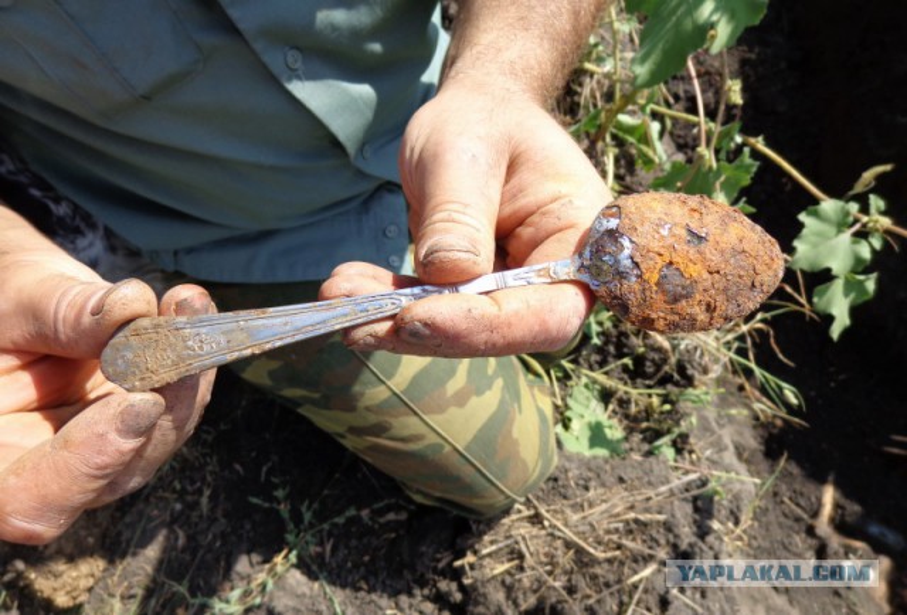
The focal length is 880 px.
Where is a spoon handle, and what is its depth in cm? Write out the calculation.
Position in the image: (271, 328)
Endpoints: (101, 366), (573, 264)
Size in pixels = sqrt((573 - 101)^2 + (366 - 264)^2) = 483 px
True size ≈ 13.3 cm
Depth = focal length * true size / size in pixels = 880 * 13.3 / 483 = 24.2 cm
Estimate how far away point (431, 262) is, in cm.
24.5
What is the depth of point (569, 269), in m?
0.26
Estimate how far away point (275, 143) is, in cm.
33.3
